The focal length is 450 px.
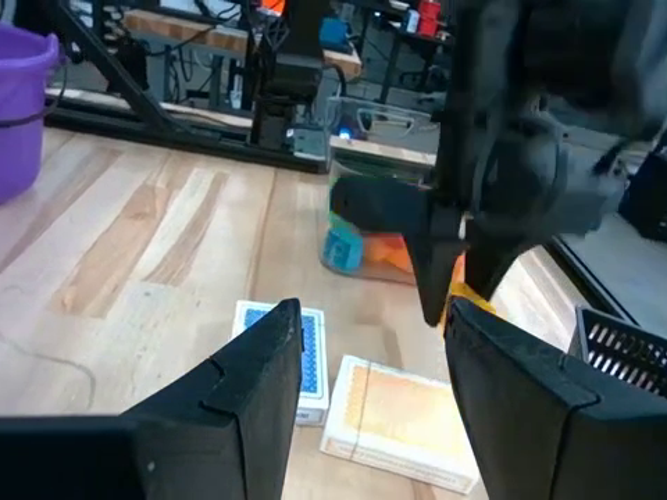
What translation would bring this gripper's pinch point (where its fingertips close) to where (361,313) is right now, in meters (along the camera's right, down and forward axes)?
(0.013, 0.037, 0.278)

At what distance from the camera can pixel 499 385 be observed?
76 mm

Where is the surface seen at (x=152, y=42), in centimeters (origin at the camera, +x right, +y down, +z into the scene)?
(-59.7, -68.4, 147.0)

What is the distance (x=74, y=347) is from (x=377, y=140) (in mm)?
499

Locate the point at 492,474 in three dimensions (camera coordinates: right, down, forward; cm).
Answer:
(2.9, 4.0, 8.1)

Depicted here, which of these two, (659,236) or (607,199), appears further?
(659,236)

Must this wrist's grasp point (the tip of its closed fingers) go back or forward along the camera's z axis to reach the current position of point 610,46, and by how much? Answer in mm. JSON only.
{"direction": "forward", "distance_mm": 83}

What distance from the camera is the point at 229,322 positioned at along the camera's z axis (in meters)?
0.346

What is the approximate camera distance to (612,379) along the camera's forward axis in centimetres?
6.6

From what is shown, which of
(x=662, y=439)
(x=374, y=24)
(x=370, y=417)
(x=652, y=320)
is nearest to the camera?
(x=662, y=439)

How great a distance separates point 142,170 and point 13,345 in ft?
0.932

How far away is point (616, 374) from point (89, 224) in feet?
1.560

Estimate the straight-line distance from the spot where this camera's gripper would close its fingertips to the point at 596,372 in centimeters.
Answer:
5.0

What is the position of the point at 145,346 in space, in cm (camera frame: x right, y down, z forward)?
(-12.9, 6.6, 31.0)

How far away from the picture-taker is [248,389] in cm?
6.4

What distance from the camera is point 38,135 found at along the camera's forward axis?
0.400 m

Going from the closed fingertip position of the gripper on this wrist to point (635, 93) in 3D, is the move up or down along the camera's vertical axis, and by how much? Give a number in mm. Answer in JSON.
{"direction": "up", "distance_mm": 87}

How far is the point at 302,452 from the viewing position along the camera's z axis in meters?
0.268

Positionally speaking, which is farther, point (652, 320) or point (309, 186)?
point (652, 320)

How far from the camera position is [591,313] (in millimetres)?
351

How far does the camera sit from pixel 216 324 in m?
0.341

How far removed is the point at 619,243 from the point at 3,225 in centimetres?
313.3

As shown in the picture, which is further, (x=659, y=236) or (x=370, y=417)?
(x=659, y=236)

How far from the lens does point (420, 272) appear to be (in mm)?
313

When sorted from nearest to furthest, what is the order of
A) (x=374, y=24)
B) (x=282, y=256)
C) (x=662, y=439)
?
(x=662, y=439) < (x=282, y=256) < (x=374, y=24)

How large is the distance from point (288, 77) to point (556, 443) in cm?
53.8

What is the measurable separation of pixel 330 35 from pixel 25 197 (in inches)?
57.65
